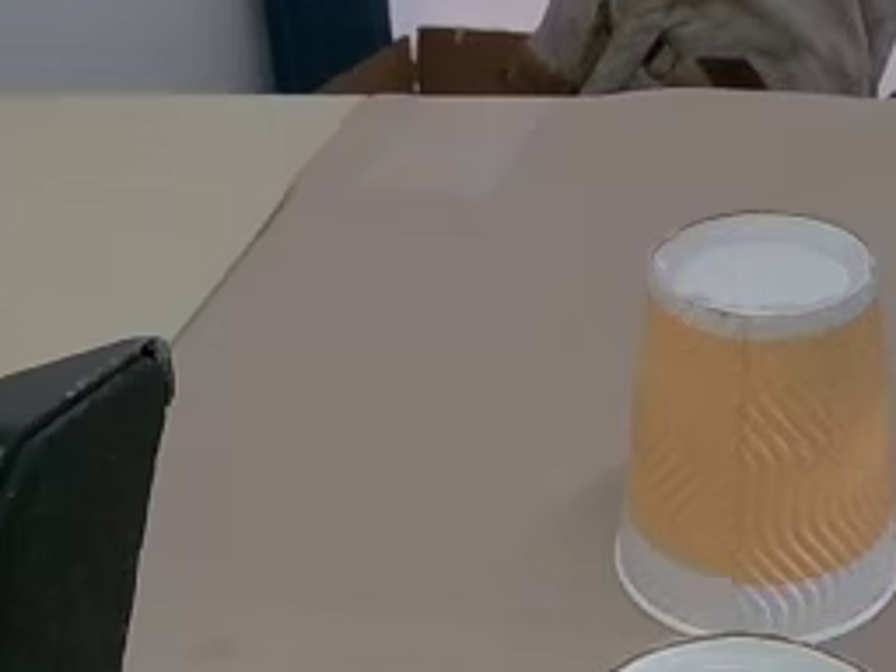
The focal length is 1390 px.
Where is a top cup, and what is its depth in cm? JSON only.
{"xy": [761, 491], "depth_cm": 30.3}
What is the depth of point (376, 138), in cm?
62.2
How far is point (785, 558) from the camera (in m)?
0.308
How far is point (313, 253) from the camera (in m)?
0.521
